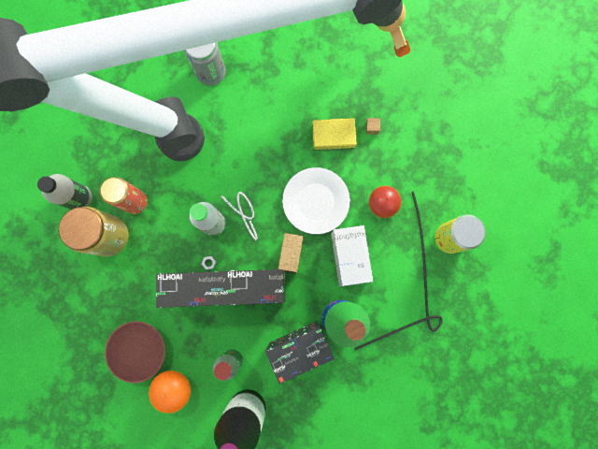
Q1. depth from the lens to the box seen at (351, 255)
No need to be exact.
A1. 994 mm

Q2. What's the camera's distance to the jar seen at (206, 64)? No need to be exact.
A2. 1005 mm

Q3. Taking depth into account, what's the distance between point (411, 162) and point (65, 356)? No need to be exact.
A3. 830 mm

